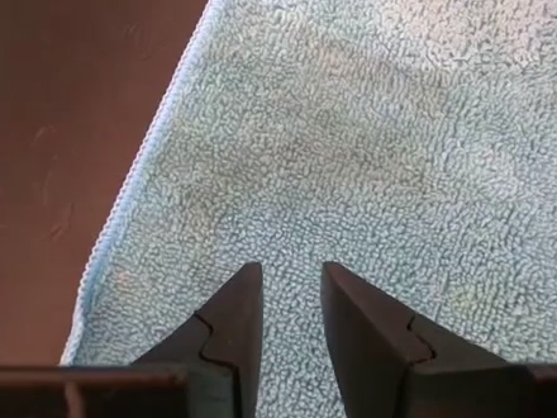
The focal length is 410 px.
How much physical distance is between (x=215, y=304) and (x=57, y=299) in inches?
3.19

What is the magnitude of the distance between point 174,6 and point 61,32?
0.041 meters

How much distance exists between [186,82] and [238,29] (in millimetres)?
28

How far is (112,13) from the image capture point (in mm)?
145

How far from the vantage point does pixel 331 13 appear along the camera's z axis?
0.149 metres

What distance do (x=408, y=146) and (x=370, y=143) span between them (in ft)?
0.042

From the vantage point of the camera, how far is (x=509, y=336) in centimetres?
13.4

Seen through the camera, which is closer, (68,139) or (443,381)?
(443,381)

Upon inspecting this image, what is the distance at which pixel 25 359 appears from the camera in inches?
5.00

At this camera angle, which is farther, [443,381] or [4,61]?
[4,61]

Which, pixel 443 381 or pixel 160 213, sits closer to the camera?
pixel 443 381

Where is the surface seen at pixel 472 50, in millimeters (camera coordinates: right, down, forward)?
(69, -56, 148)

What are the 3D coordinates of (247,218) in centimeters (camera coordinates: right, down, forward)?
(-1.0, 0.3, 13.5)

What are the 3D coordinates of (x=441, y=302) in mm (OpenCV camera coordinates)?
(52, 30, 133)

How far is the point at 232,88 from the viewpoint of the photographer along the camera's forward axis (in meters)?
0.143

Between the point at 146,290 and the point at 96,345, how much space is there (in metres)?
0.022

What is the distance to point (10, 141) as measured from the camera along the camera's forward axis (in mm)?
136

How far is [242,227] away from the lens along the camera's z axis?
134 millimetres

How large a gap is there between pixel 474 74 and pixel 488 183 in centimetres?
3.9

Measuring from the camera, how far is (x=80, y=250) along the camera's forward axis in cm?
13.3

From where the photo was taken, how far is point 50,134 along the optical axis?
0.137 meters
